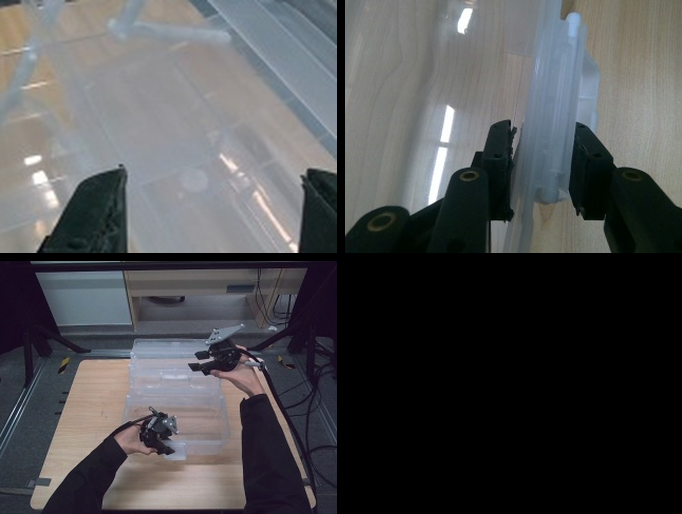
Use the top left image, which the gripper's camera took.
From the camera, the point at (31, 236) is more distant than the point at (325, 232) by 26.4 cm.
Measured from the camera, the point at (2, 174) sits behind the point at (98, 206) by 30.7 cm.
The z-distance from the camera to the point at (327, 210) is 9.0 cm.
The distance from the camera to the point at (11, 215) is 36.6 cm.
